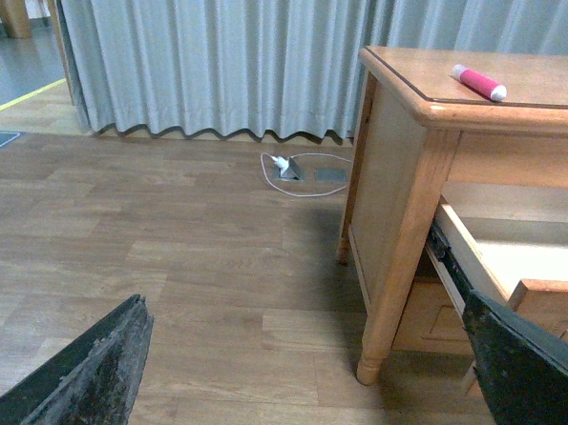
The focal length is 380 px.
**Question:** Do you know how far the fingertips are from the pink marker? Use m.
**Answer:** About 0.428 meters

